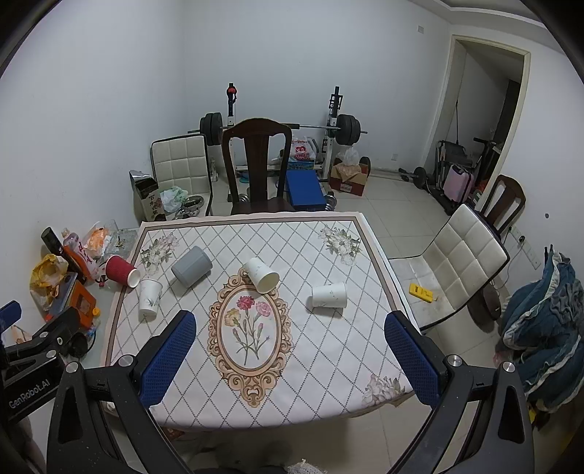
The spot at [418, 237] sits one hundred ninety-two centimetres from the camera.
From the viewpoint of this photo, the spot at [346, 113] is two hundred twelve centimetres away.
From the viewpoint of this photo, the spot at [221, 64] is one hundred fifty-three centimetres away.
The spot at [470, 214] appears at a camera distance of eighty-three centimetres.
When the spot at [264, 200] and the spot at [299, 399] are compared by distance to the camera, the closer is the spot at [299, 399].
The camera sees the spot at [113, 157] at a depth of eighty centimetres.
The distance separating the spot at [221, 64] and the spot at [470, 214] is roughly two hundred thirty centimetres.
